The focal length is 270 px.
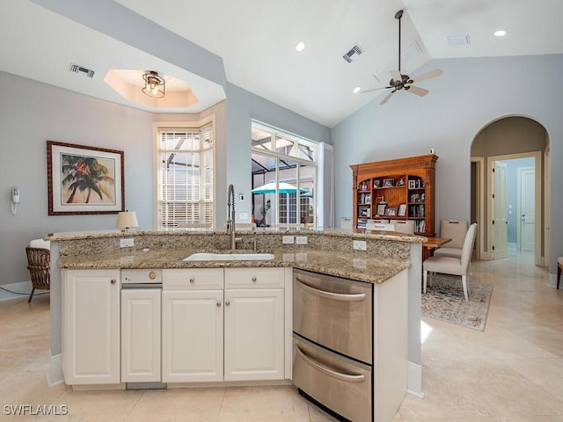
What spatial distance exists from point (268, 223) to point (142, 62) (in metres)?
3.50

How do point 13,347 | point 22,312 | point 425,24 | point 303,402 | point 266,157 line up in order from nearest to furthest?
point 303,402 → point 13,347 → point 22,312 → point 425,24 → point 266,157

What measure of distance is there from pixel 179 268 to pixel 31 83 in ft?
13.3

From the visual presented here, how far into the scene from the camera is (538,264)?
5648 millimetres

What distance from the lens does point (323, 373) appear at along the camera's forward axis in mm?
1602

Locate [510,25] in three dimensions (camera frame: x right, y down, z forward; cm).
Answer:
(328, -265, 393)

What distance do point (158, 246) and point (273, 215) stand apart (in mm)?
3648

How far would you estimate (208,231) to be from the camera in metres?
2.40

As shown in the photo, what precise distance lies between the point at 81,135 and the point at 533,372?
19.5ft

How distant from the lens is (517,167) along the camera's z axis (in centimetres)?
762

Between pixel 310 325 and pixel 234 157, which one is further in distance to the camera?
pixel 234 157

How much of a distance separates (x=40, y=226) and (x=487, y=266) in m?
7.94

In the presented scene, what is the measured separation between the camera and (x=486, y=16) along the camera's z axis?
12.4 ft

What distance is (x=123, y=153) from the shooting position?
15.4 ft

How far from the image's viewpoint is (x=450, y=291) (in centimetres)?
401

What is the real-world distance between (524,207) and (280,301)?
28.8 ft

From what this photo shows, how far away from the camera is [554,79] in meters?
4.30

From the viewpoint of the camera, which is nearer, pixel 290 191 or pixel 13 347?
pixel 13 347

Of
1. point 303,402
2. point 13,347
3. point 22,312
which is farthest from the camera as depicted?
point 22,312

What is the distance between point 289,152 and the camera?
6.14m

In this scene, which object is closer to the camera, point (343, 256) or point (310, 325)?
point (310, 325)

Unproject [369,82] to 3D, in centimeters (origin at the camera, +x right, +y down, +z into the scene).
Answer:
(172, -254, 539)

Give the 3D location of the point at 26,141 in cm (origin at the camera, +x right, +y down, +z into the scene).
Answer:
(-351, -95, 378)
